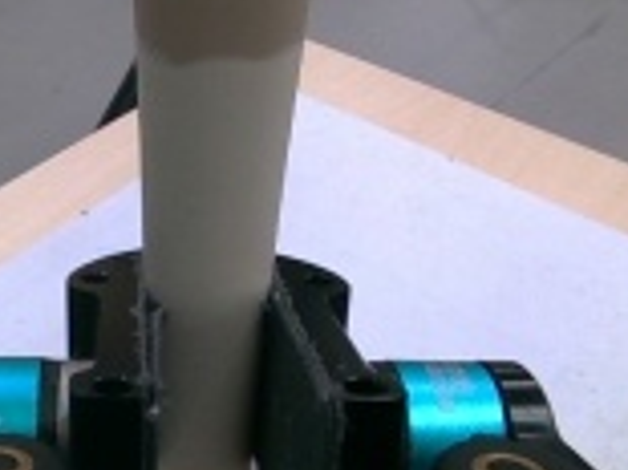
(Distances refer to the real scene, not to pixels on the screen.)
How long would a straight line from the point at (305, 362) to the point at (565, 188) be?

540 mm

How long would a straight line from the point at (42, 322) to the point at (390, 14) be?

1967 mm

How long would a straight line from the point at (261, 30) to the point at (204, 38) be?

5 mm

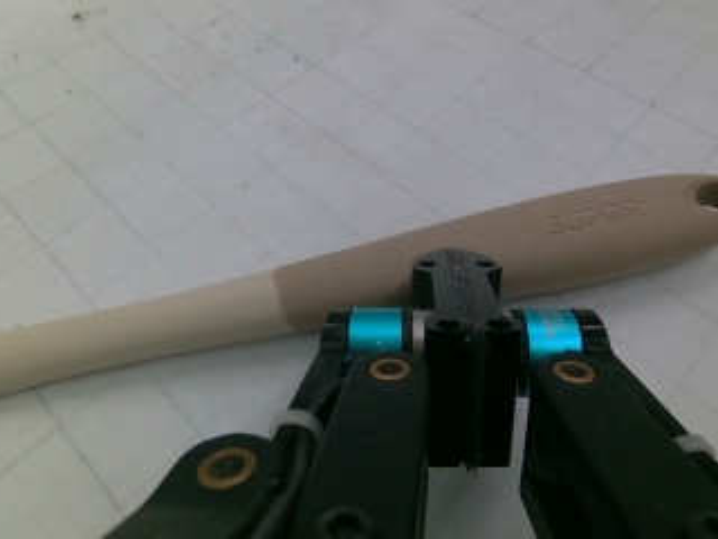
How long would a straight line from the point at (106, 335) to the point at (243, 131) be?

74 mm

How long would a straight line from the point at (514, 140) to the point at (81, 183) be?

129 mm

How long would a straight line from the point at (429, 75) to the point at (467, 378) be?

124 mm

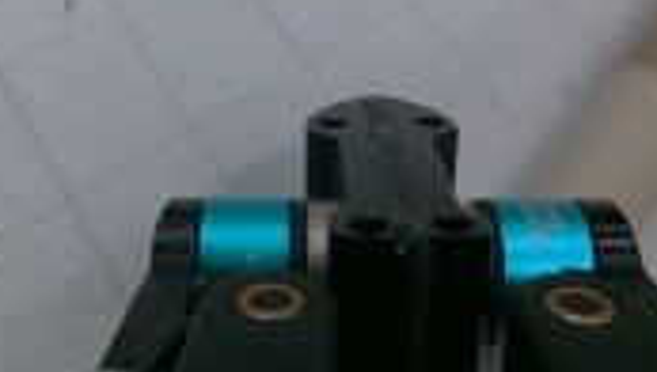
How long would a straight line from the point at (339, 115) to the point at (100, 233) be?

41 mm

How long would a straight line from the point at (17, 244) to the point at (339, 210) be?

57 mm

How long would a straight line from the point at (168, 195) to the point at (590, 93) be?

64 mm

